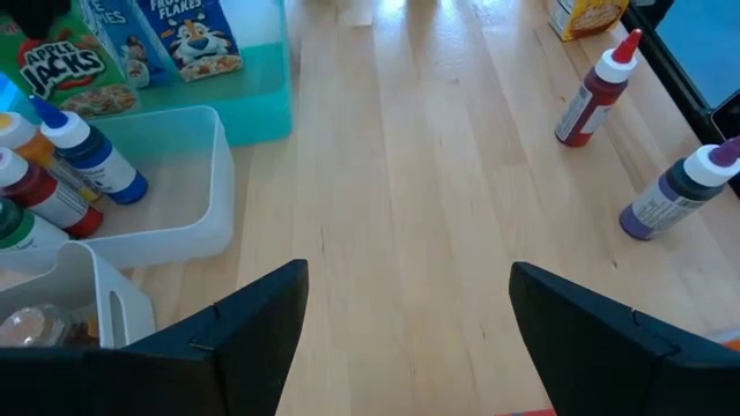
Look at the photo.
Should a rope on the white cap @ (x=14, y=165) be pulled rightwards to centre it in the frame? yes
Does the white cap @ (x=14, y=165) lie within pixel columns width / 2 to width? no
